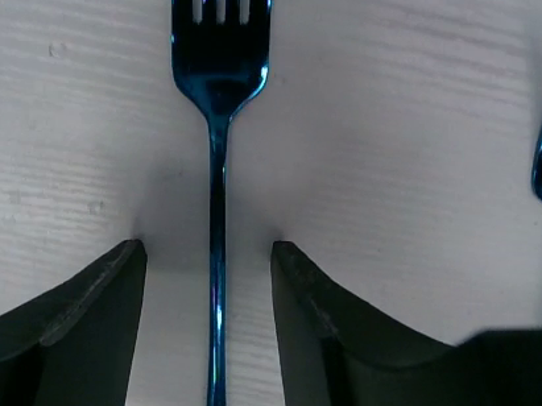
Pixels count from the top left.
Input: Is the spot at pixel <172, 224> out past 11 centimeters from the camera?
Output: yes
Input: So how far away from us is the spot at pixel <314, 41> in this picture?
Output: 12.7 centimeters
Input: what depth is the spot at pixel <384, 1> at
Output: 12.4 centimeters
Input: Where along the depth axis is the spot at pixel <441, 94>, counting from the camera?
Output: 13.5 centimeters
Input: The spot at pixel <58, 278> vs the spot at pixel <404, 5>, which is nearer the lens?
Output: the spot at pixel <404, 5>
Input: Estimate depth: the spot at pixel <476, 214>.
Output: 15.1 centimeters
